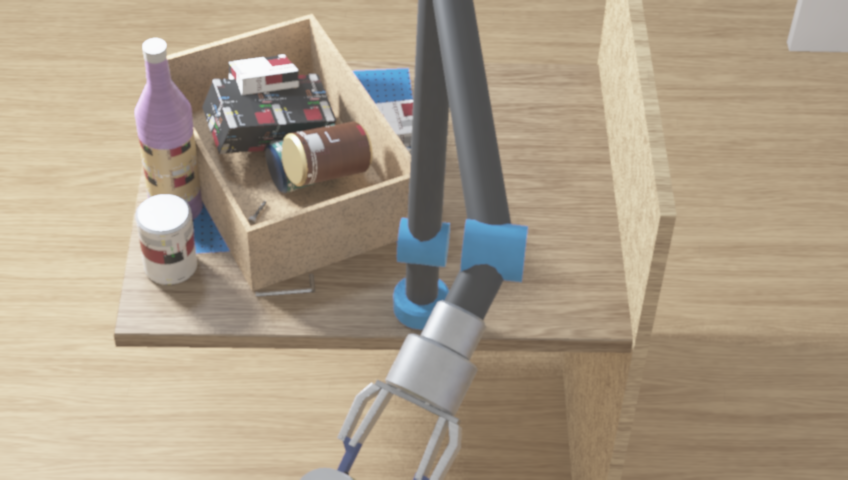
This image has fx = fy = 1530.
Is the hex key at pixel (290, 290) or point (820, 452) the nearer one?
the hex key at pixel (290, 290)
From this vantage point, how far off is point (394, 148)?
2.2 m
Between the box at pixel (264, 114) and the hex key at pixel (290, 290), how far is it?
0.3 m
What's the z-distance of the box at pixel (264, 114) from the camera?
2.2 m
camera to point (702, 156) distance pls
3.3 m
